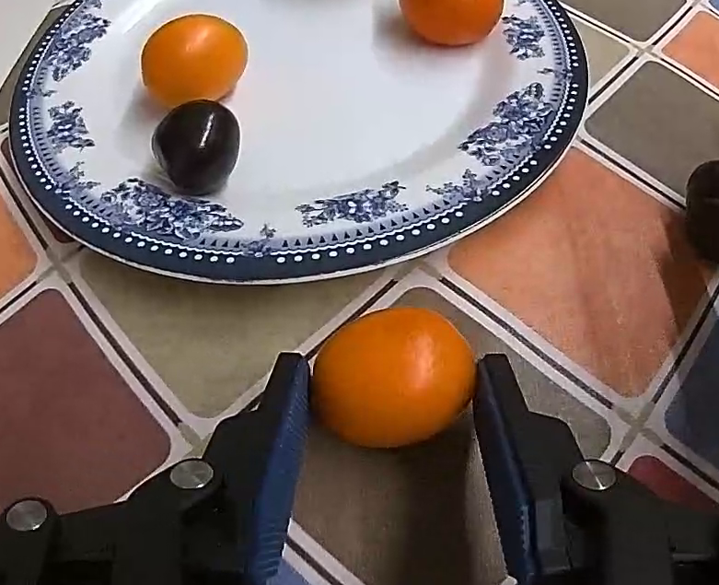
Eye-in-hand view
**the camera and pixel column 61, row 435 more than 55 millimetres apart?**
yes

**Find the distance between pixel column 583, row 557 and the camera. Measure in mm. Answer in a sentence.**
Pixel column 583, row 557 appears at a camera distance of 67 millimetres.

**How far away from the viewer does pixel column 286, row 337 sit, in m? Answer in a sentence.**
Pixel column 286, row 337 lies at roughly 0.145 metres from the camera.

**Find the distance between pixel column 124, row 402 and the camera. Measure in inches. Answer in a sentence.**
The camera is separated from pixel column 124, row 402 by 5.3 inches.

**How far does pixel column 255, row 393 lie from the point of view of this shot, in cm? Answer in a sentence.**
Pixel column 255, row 393 appears at a camera distance of 13.7 centimetres.

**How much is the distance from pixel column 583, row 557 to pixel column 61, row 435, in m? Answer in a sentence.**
The distance of pixel column 583, row 557 from pixel column 61, row 435 is about 0.124 metres.

